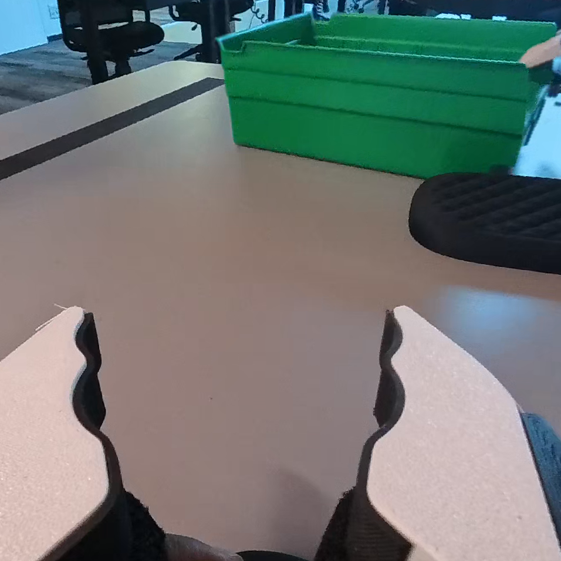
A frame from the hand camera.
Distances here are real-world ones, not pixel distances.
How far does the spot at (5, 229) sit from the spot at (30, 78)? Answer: roughly 431.8 centimeters
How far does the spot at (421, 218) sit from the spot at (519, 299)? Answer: roughly 9.6 centimeters
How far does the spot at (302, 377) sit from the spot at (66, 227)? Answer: roughly 25.1 centimeters
